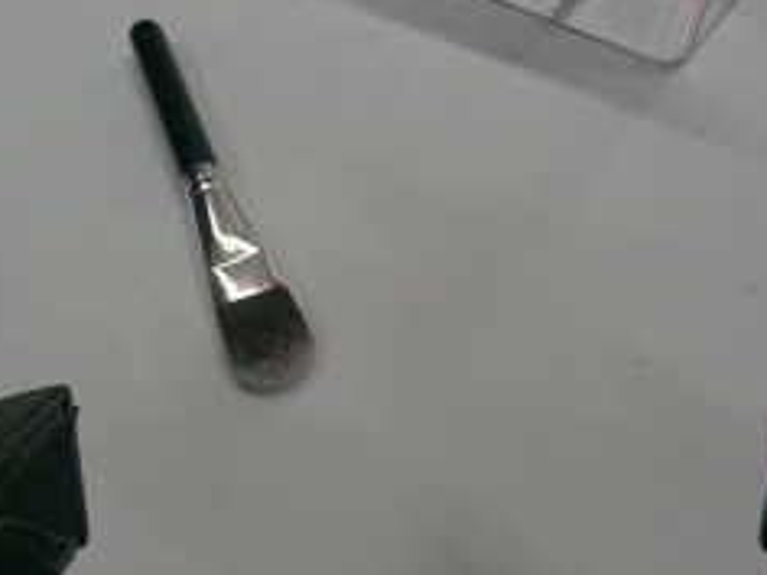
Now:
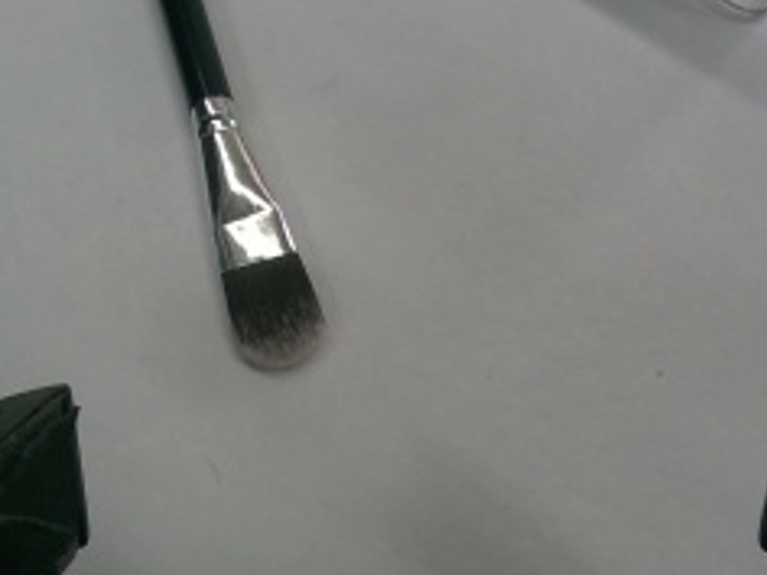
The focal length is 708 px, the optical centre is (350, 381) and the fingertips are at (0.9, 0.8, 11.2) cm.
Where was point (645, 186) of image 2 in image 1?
[599, 208]
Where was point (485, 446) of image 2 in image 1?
[477, 444]
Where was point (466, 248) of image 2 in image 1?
[440, 270]
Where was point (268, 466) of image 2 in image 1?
[267, 478]
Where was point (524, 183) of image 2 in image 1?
[489, 214]
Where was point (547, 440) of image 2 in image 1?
[536, 433]
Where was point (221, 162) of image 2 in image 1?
[210, 216]
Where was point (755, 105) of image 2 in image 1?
[688, 135]
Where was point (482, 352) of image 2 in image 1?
[465, 358]
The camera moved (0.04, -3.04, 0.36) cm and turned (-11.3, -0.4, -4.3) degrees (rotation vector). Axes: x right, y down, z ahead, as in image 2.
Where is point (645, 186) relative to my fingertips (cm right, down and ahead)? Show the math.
Same point in image 1: (599, 208)
Lens distortion: small
Corrected for the turn = (599, 208) rotated by (11.3, 0.4, 4.3) degrees = (641, 71)
Parallax in y = 71 - 186 = -115 px
Pixels from centre = 71 - 381 = -310 px
Depth = (focal length × move down - pixels from centre × move ahead) / parallax = (708 × (-3.04) - (-310) × 0.36) / (-115) = (-2152.32 - (-111.6)) / (-115) = -2040.72 / (-115) = 17.7 cm
Right of the camera = (x - centre x) × depth / focal length = (645 - 350) × 17.7 / 708 = 7.4 cm
Down from the camera = (y - centre y) × depth / focal length = (186 - 381) × 17.7 / 708 = -4.9 cm
Offset = (right, down, depth) - fingertips = (7.4, -4.9, 17.7) - (0.9, 0.8, 11.2) = (6.5, -5.7, 6.5) cm
Would the fingertips close on that exact spot? no
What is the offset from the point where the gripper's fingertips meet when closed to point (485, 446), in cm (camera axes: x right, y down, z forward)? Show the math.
Same point in image 1: (477, 444)
Lens distortion: small
Corrected for the turn = (477, 444) rotated by (11.3, 0.4, 4.3) degrees = (482, 314)
Parallax in y = 314 - 446 = -132 px
Pixels from centre = 314 - 381 = -67 px
Depth = (focal length × move down - pixels from centre × move ahead) / parallax = (708 × (-3.04) - (-67) × 0.36) / (-132) = (-2152.32 - (-24.12)) / (-132) = -2128.2 / (-132) = 16.1 cm
Right of the camera = (x - centre x) × depth / focal length = (485 - 350) × 16.1 / 708 = 3.1 cm
Down from the camera = (y - centre y) × depth / focal length = (446 - 381) × 16.1 / 708 = 1.5 cm
Offset = (right, down, depth) - fingertips = (3.1, 1.5, 16.1) - (0.9, 0.8, 11.2) = (2.2, 0.7, 4.9) cm
Would the fingertips close on that exact spot? no
